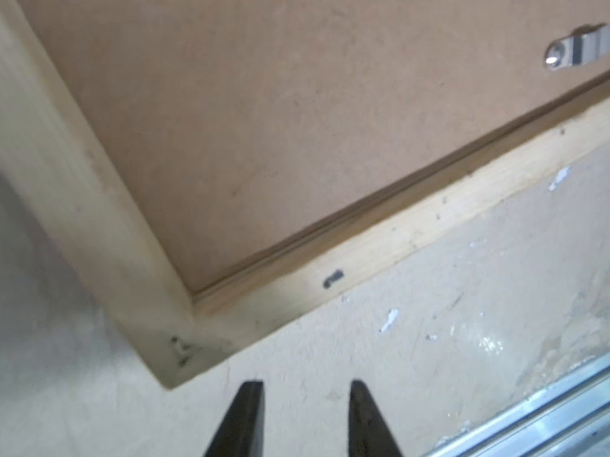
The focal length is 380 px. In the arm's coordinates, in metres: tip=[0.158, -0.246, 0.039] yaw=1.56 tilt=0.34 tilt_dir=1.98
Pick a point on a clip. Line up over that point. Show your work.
Clip: at (579, 45)
Spot straight below the gripper: (268, 318)
Offset right in the picture ≈ 0.097 m
Offset up in the picture ≈ 0.079 m
Picture right, in the arm's axes = (cos(yaw), sin(yaw)) = (cos(1.56), sin(1.56)) = (0.011, 1.000)
Picture up, in the arm's axes = (-sin(yaw), cos(yaw)) = (-1.000, 0.011)
Move = offset right × picture right + offset up × picture up = 0.097 × (0.011, 1.000) + 0.079 × (-1.000, 0.011) = (-0.078, 0.098) m
Target = tip + move = (0.158, -0.246) + (-0.078, 0.098) = (0.080, -0.148) m
Length of the move = √((-0.078)² + 0.098²) = 0.125 m
Lined up already (within 0.02 m)? 0.125 ≥ 0.02, so no
